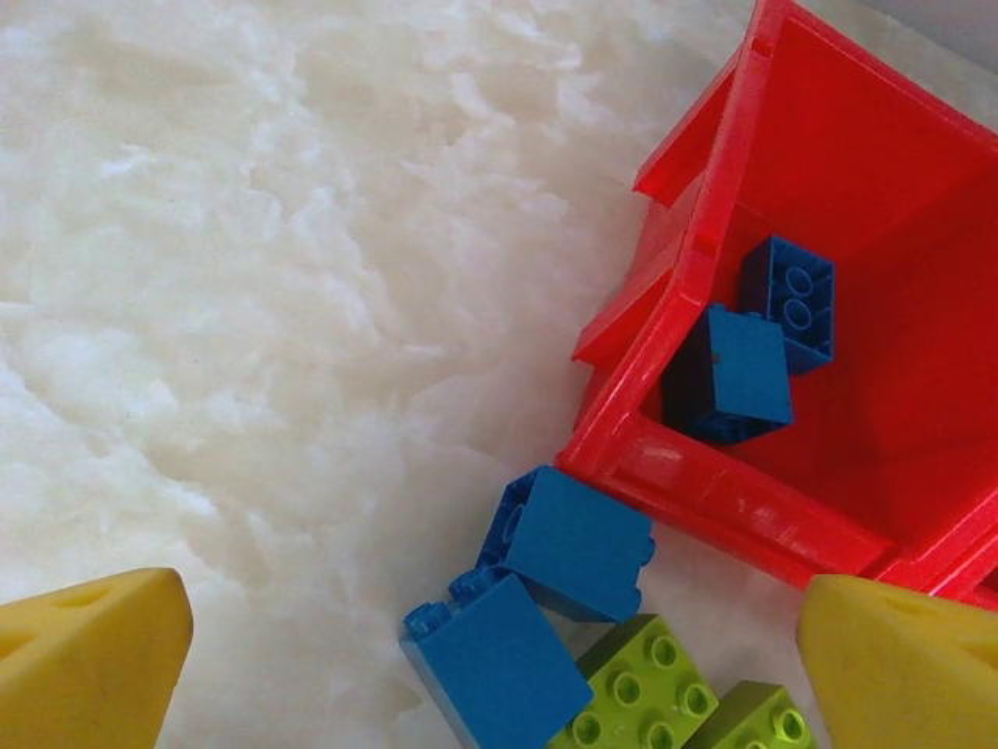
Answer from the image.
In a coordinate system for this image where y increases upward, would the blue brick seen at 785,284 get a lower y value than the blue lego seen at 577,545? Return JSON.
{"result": "no"}

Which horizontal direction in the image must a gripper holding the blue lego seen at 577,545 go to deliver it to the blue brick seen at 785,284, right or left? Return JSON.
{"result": "right"}

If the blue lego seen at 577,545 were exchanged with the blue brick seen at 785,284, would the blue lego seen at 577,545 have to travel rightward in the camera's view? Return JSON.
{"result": "yes"}

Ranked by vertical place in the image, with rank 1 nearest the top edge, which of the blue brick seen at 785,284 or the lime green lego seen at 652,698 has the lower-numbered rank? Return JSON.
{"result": "the blue brick"}

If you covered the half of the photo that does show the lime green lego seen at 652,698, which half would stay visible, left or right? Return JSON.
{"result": "left"}

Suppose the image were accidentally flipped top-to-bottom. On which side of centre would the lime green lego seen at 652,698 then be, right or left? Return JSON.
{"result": "right"}

